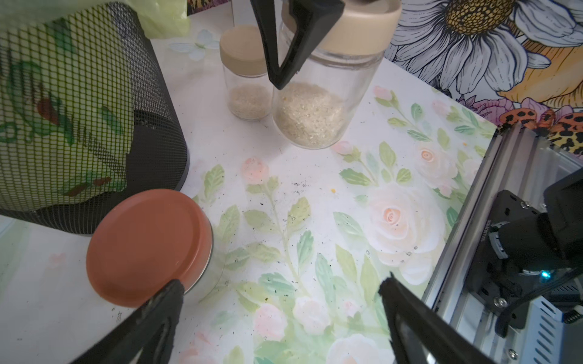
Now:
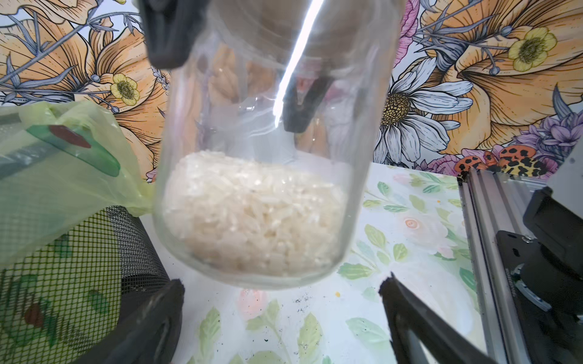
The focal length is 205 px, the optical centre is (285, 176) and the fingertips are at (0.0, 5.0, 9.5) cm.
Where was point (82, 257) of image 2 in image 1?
[91, 64]
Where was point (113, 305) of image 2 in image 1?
[129, 128]
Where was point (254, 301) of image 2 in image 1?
[257, 172]
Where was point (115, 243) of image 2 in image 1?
[125, 65]
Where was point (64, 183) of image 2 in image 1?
out of view
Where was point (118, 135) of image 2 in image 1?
out of view
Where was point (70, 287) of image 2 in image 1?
[82, 91]
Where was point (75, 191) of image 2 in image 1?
out of view
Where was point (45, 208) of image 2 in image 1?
out of view
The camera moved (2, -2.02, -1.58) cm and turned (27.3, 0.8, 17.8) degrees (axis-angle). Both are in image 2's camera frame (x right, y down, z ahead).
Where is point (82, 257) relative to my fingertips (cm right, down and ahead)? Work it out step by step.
Match in image 1: (91, 64)
Lens distortion: small, but non-square pixels can throw off triangulation
Depth ≈ 16.9 cm
Right of the camera ≈ -16.8 cm
Down from the camera ≈ 6.4 cm
Offset = (right, down, depth) - fingertips = (-16.8, 6.4, 16.9) - (0.0, 5.0, 9.5) = (-16.8, 1.4, 7.4) cm
Would closing now pinch that exact spot? no
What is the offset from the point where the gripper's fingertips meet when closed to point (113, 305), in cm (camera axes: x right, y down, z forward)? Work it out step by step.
Match in image 1: (129, 128)
Lens distortion: small, but non-square pixels can throw off triangulation
Depth ≈ 19.9 cm
Right of the camera ≈ -16.7 cm
Down from the camera ≈ 11.8 cm
Offset = (right, down, depth) - fingertips = (-16.7, 11.8, 19.9) - (0.0, 5.0, 9.5) = (-16.7, 6.8, 10.4) cm
Would closing now pinch that exact spot? no
